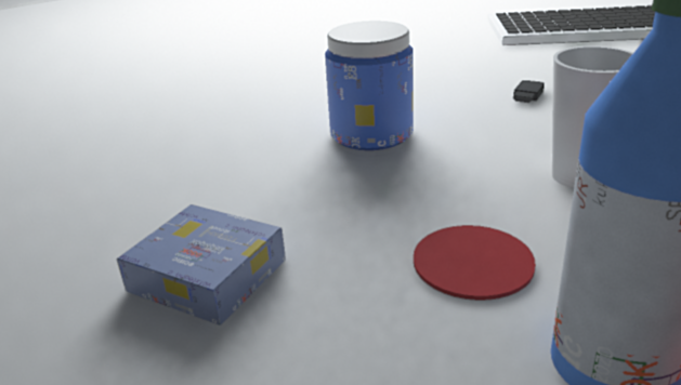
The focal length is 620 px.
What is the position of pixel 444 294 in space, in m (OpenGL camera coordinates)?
(0.070, -0.069, -0.422)

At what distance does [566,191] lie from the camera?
0.530 meters

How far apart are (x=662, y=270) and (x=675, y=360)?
6.2 cm

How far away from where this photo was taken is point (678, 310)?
0.983 ft

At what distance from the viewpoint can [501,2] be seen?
3.613ft

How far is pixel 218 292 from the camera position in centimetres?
39.7

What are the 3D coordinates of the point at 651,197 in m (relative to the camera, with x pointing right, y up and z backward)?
(0.134, -0.002, -0.272)

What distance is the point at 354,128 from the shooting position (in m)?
0.605

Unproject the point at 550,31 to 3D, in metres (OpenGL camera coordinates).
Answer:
(0.295, 0.226, -0.882)

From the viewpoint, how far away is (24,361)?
38.8 cm

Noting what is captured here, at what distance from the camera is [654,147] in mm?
263

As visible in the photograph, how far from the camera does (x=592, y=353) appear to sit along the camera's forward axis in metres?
0.327

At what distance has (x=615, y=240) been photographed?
0.291 meters
